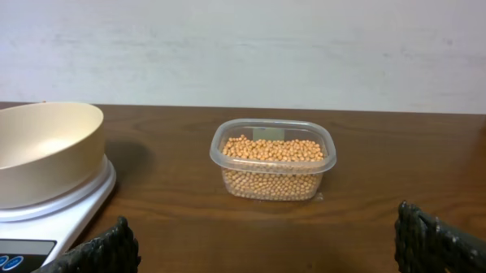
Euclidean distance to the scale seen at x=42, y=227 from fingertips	0.300 m
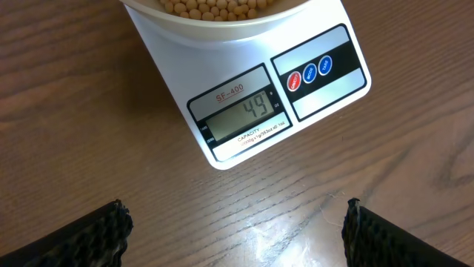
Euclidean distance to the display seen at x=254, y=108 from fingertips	0.109 m
